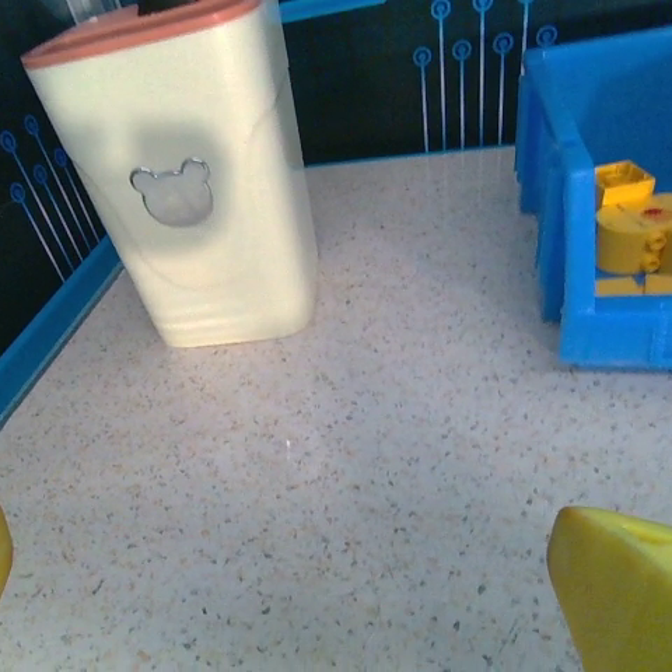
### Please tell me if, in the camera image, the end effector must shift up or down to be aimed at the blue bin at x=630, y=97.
Up.

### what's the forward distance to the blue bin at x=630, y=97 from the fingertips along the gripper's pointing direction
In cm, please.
Approx. 35.4 centimetres.

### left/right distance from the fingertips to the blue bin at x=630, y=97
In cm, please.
Right by 24.9 centimetres.

